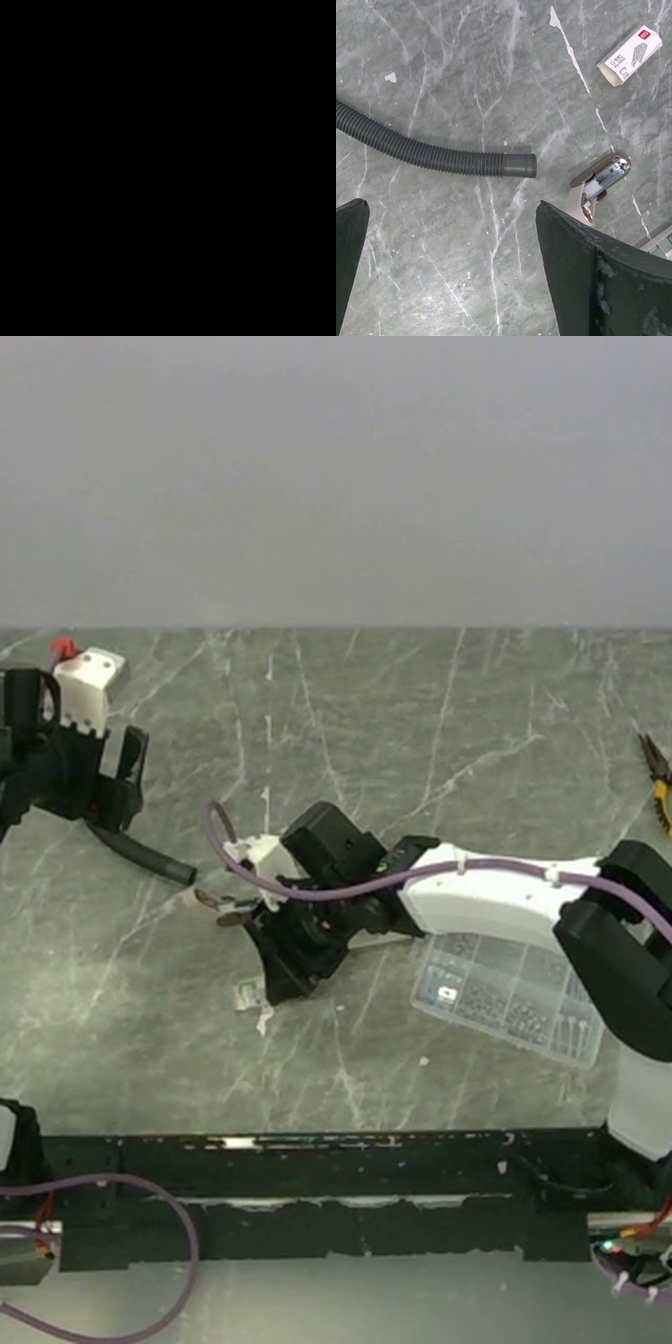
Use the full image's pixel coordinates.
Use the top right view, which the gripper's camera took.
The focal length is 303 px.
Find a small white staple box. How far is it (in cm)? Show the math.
Pixel: (629, 55)
Edges: (619, 43), (641, 66)
Apparent span = √((641 - 619)² + (66 - 43)²) = 32 px
Actual span ≈ 3.1 cm
Distance from the camera = focal length × actual span / apparent span = 303 × 3.1 / 32 = 29.4 cm
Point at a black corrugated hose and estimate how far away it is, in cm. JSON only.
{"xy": [378, 133], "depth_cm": 29.6}
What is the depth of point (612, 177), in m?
0.301
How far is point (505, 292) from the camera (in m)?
0.324
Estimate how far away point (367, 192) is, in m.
0.320
